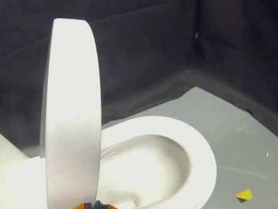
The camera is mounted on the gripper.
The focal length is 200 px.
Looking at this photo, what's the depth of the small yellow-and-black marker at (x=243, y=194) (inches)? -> 25.1
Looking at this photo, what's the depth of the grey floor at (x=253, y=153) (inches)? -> 30.2
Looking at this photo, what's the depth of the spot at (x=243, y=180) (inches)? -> 27.0
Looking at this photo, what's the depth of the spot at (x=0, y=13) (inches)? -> 21.5
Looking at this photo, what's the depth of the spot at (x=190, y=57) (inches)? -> 43.2
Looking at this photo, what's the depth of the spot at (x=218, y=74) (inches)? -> 41.9
